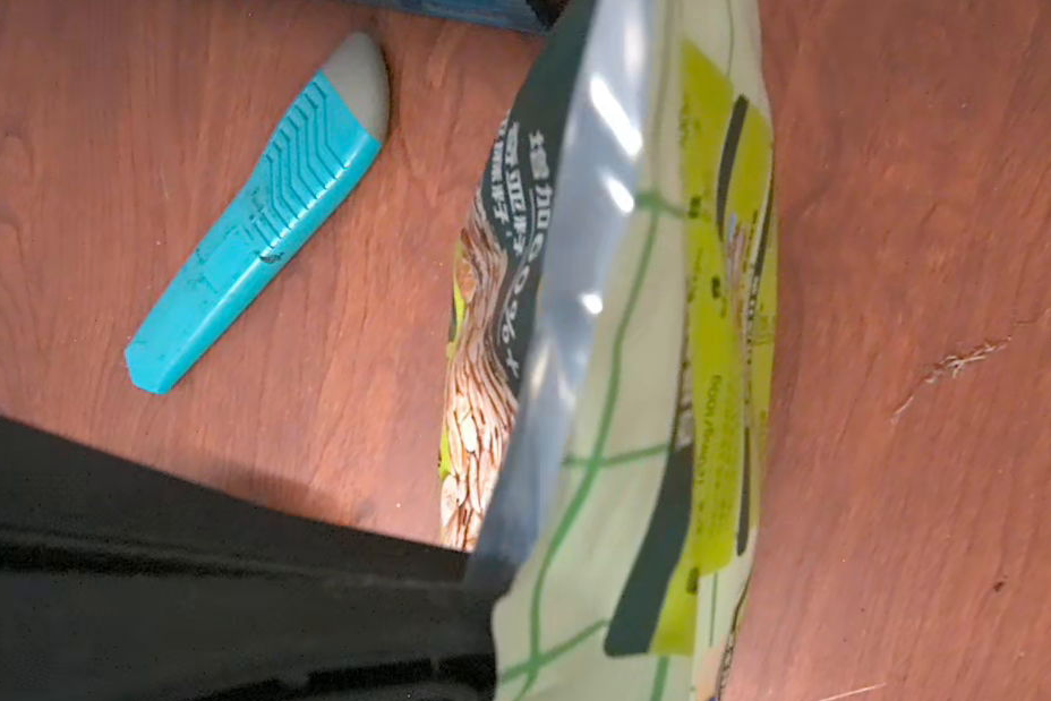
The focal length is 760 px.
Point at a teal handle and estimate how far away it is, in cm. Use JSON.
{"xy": [317, 157], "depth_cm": 27.4}
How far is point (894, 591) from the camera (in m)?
0.268
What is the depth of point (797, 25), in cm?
24.7
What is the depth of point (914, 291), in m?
0.252
